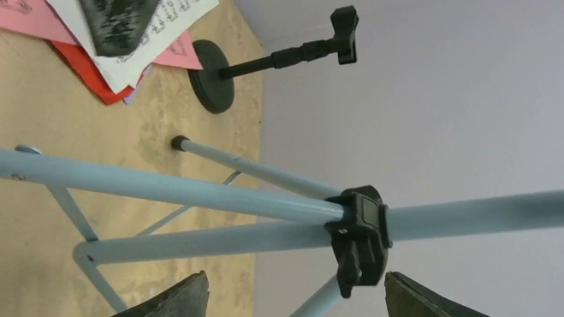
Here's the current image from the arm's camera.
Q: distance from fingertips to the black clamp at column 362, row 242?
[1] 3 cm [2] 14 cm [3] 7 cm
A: 3
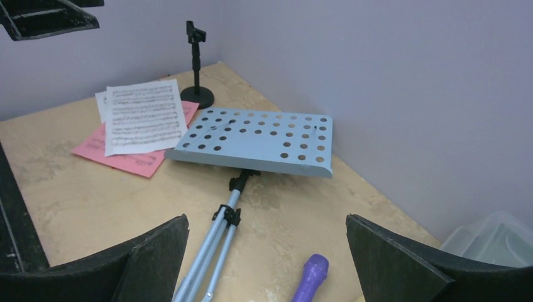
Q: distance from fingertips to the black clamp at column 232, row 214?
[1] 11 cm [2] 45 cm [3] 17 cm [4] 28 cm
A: 2
